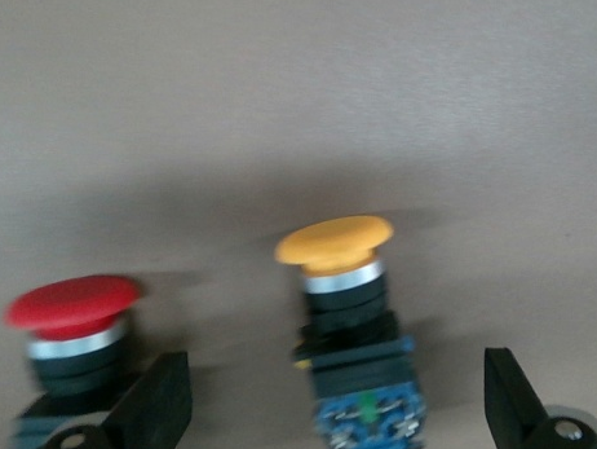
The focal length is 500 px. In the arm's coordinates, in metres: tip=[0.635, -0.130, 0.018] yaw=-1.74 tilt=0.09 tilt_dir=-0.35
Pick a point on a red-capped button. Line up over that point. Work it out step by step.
Red-capped button: at (70, 309)
Going straight down, the gripper lands at: (338, 352)
Error right in the image ≈ -0.091 m
Error up in the image ≈ 0.016 m
Image right, in the arm's axes = (cos(yaw), sin(yaw)) = (cos(-1.74), sin(-1.74)) = (-0.168, -0.986)
Image up, in the arm's axes = (-sin(yaw), cos(yaw)) = (0.986, -0.168)
Move = error right · image right + error up · image up = -0.091 · (-0.168, -0.986) + 0.016 · (0.986, -0.168) = (0.031, 0.087) m
Goal = tip + move = (0.635, -0.130) + (0.031, 0.087) = (0.666, -0.043) m
Length of the move = √(0.031² + 0.087²) = 0.092 m
Lined up before moving (within 0.02 m)? 0.092 ≥ 0.02, so no
